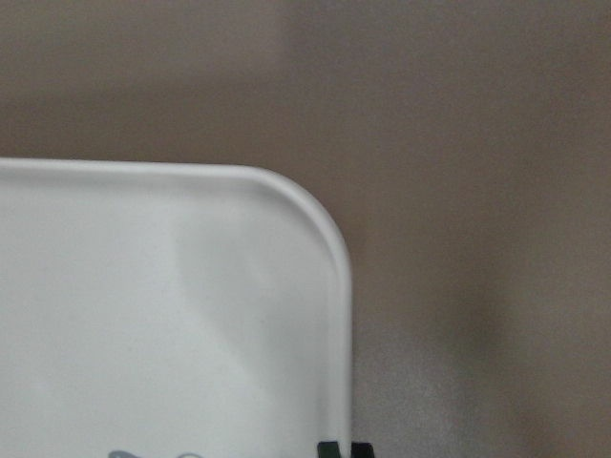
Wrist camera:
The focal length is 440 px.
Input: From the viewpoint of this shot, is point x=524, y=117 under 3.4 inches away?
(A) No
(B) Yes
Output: (A) No
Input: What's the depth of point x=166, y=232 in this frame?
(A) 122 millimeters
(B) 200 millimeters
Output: (B) 200 millimeters
